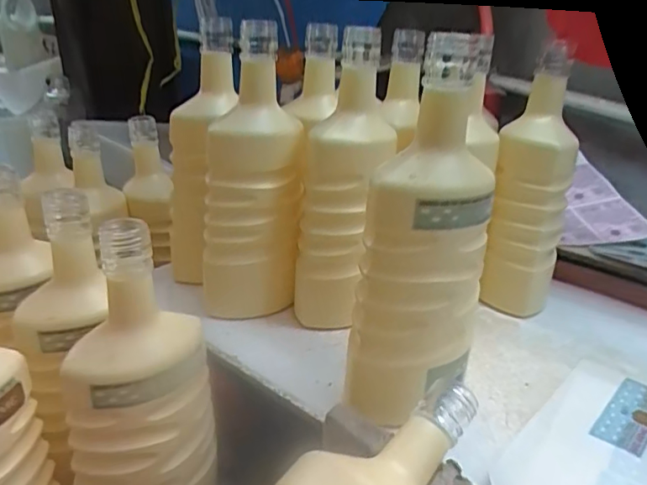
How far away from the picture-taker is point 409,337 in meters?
0.347

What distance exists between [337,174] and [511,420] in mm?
226

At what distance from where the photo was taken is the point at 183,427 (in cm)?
38.1

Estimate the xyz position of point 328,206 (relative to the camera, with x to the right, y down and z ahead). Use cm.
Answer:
(0.4, -2.9, 44.7)

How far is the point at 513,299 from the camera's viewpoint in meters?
0.514

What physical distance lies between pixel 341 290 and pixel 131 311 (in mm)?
187

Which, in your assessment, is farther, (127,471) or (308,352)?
(308,352)

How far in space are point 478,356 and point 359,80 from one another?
0.251 metres

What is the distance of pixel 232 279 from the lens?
48.5 cm

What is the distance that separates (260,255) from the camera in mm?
467

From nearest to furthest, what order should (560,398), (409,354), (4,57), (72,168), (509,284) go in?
(409,354)
(560,398)
(509,284)
(72,168)
(4,57)

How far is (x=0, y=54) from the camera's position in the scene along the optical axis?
98.0 cm

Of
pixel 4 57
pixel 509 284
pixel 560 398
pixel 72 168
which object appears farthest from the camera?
pixel 4 57

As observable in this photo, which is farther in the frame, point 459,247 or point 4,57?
point 4,57

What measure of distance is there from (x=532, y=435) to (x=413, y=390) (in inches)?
3.61

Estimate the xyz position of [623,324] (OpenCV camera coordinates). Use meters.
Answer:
(0.285, 0.078, 0.516)

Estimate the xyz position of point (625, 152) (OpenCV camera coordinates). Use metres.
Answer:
(0.432, -0.129, 0.776)

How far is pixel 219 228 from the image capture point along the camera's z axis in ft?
1.498

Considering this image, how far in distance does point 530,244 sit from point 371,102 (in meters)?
0.190

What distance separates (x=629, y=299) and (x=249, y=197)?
401 mm

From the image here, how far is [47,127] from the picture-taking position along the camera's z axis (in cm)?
55.0

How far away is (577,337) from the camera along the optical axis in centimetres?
49.3

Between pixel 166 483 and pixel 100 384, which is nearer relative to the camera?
pixel 100 384
